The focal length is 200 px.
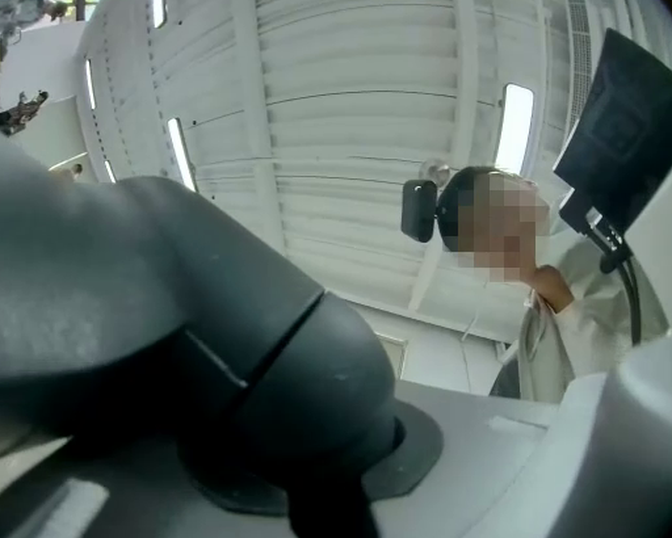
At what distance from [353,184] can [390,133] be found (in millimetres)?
551

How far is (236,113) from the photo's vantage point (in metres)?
1.635

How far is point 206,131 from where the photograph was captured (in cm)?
184.2

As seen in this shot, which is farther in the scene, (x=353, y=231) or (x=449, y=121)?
(x=353, y=231)

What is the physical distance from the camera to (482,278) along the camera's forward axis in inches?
71.96

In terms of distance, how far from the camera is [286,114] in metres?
1.551

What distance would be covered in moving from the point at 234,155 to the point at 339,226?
4.917 feet

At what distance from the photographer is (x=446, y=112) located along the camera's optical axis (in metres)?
1.201

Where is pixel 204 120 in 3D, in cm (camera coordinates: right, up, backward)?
(-152.0, 186.2, -174.9)

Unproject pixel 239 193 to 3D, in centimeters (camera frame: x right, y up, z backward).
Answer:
(-121.4, 99.4, -226.8)

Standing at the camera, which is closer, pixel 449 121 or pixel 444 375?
pixel 449 121

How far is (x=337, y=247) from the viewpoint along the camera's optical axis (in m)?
2.270

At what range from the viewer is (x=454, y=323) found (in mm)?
2121

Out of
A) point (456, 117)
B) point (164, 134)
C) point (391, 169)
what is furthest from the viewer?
point (164, 134)

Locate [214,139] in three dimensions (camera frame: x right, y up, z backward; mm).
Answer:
(-1413, 1614, -1884)

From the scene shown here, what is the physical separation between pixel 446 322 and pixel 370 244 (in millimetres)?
1242

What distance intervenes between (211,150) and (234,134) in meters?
0.457

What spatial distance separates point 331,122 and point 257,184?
93.7 centimetres

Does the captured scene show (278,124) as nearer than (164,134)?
Yes

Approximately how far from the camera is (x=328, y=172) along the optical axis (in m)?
1.795

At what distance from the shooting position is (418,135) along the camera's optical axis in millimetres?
1378

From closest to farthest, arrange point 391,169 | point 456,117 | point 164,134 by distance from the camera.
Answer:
point 456,117 < point 391,169 < point 164,134

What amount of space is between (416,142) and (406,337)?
1953 mm
